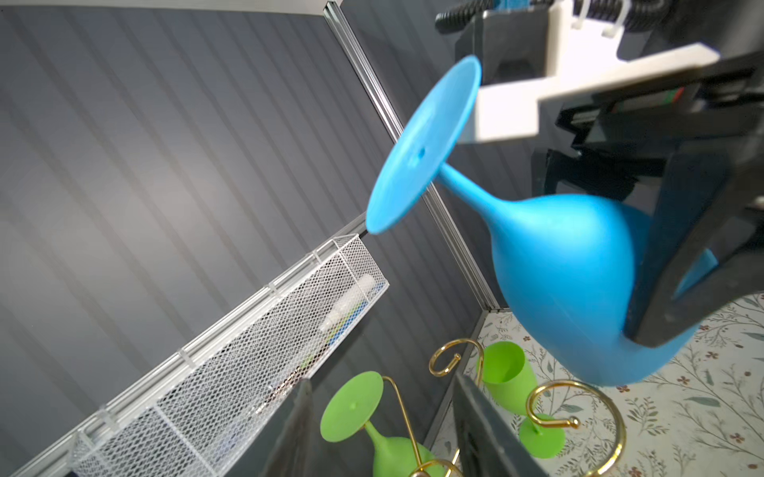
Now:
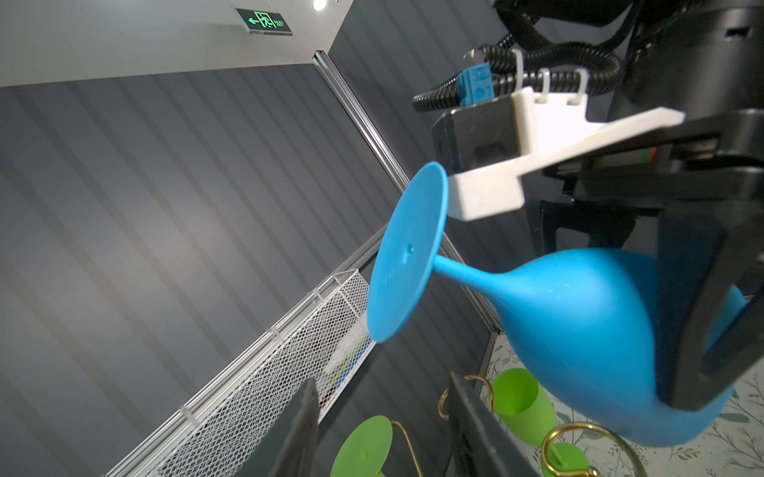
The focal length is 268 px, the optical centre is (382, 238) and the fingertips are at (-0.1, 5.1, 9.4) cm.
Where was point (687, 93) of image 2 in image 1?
[726, 32]
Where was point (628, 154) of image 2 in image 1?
[652, 96]
